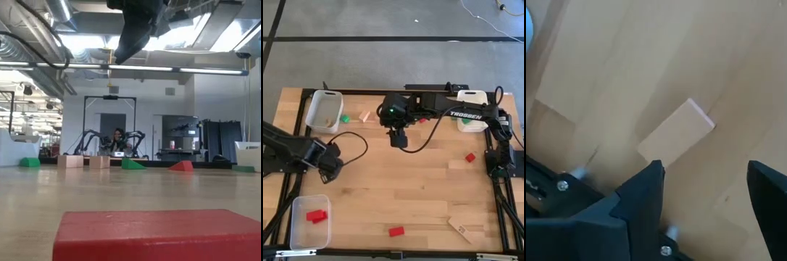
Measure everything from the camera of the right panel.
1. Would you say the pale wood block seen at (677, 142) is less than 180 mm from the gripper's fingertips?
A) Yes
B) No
A)
